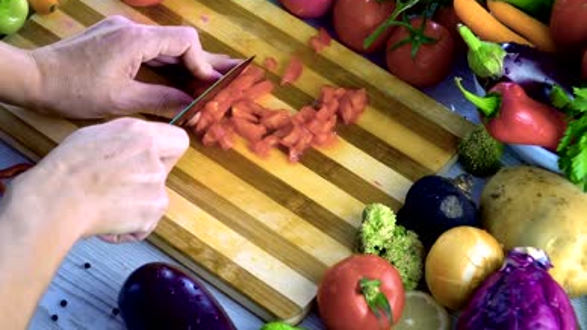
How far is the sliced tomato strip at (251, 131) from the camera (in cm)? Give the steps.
Edges: (232, 120), (266, 132)
Actual span ≈ 6.6 cm
Span in pixels = √((266 - 232)² + (132 - 120)²) = 36 px
Focal length ≈ 1100 px
Distance = focal length · actual span / span in pixels = 1100 · 6.6 / 36 = 201.7 cm
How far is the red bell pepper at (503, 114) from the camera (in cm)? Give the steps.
Edges: (455, 78), (557, 146)
Actual span ≈ 20.2 cm
Span in pixels = √((557 - 455)² + (146 - 78)²) = 123 px
Distance = focal length · actual span / span in pixels = 1100 · 20.2 / 123 = 180.7 cm
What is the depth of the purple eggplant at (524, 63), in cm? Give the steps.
Edges: (462, 40), (577, 78)
Actual span ≈ 20.7 cm
Span in pixels = √((577 - 462)² + (78 - 40)²) = 121 px
Distance = focal length · actual span / span in pixels = 1100 · 20.7 / 121 = 188.2 cm
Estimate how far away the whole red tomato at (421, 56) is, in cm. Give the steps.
Edges: (385, 51), (455, 51)
Actual span ≈ 13.3 cm
Span in pixels = 455 - 385 = 70 px
Distance = focal length · actual span / span in pixels = 1100 · 13.3 / 70 = 209.0 cm
